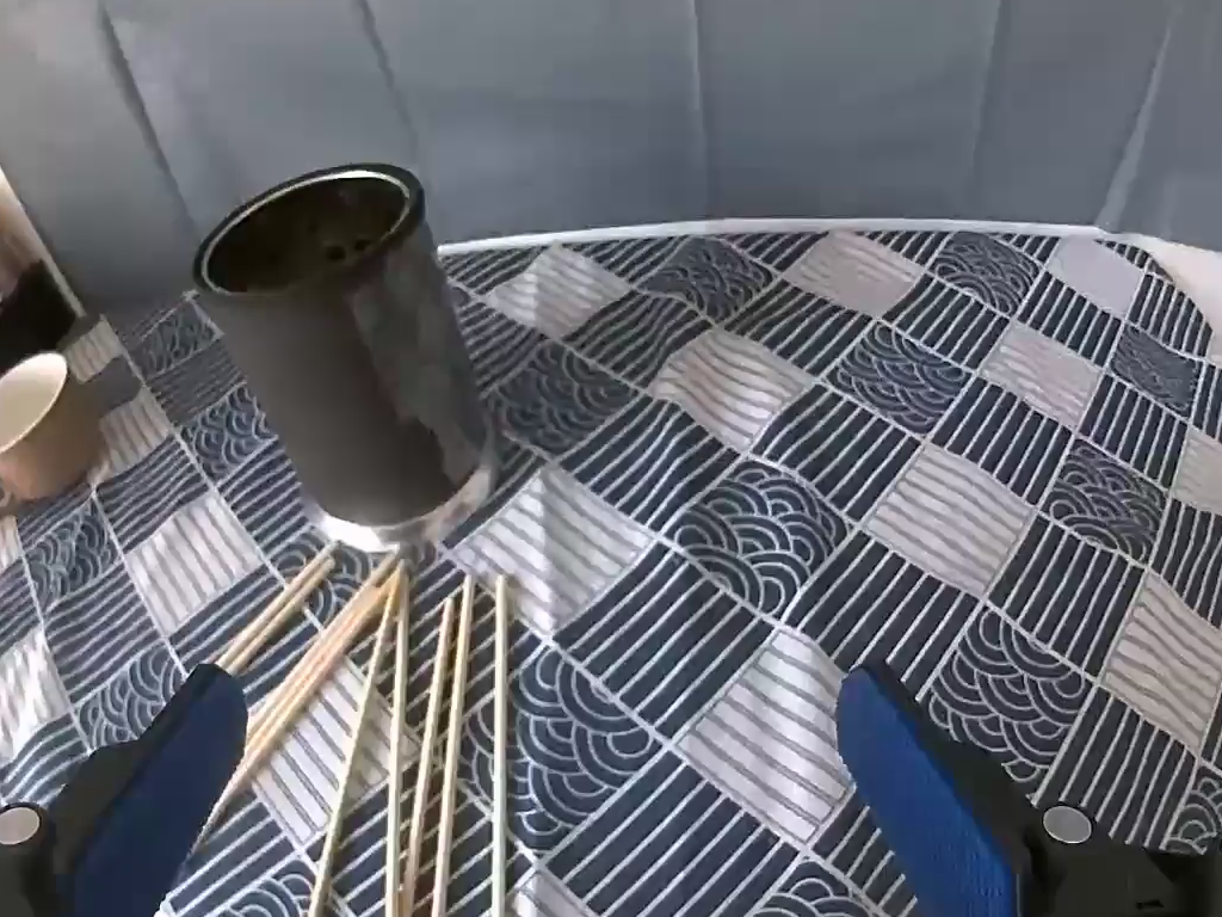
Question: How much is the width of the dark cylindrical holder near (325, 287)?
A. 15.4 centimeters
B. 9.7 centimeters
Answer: B

